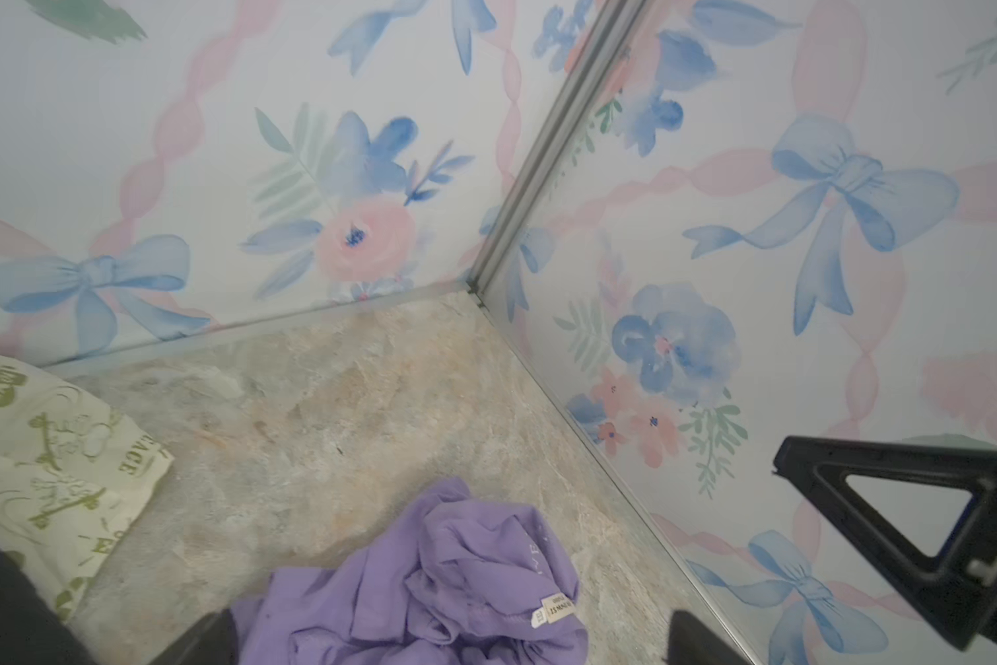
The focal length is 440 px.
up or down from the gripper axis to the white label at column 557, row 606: Down.
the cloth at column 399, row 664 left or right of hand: Left.
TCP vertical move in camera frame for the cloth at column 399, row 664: Down.
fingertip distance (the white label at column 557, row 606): 30.4cm.
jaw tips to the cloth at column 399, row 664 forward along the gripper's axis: 14.7cm.
